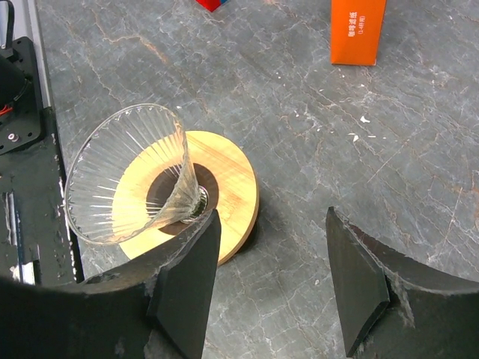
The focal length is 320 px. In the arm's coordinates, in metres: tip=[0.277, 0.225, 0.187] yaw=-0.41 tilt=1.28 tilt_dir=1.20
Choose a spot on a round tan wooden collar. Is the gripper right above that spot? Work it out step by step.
Round tan wooden collar: at (225, 176)
Going straight down, the gripper lands at: (299, 267)
Offset right in the image ≈ -0.050 m
Offset up in the image ≈ 0.059 m
Image right, in the arm's axes = (cos(yaw), sin(yaw)) = (cos(-0.41), sin(-0.41)) = (0.917, -0.399)
Image up, in the arm's axes = (-sin(yaw), cos(yaw)) = (0.399, 0.917)
Move = offset right × image right + offset up × image up = -0.050 × (0.917, -0.399) + 0.059 × (0.399, 0.917) = (-0.022, 0.074) m
New position = tip + move = (0.277, 0.225) + (-0.022, 0.074) = (0.255, 0.299) m
Distance to move = √((-0.022)² + 0.074²) = 0.077 m
Lined up (within 0.02 m)? 0.077 ≥ 0.02, so no
